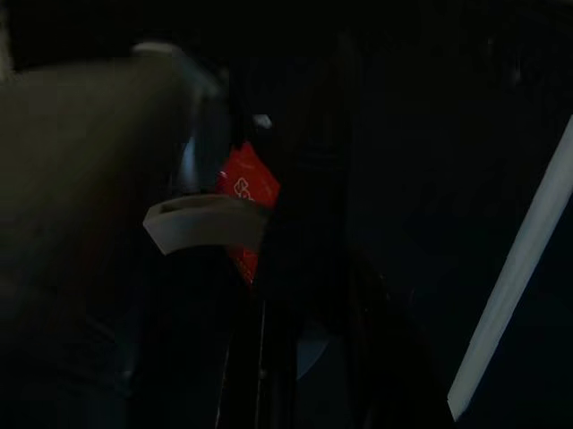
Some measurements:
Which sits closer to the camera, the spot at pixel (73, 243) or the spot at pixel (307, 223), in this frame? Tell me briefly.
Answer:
The spot at pixel (307, 223) is the nearer one.
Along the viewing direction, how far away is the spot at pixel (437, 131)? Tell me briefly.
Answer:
It's roughly 15.2 inches from the lens.
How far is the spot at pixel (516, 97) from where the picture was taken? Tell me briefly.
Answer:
It's roughly 14.8 inches from the lens.
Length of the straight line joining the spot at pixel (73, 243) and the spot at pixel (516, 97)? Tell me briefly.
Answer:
The distance is about 16.5 inches.
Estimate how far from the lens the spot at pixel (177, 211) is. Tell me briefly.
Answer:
I'd estimate 4.6 inches.
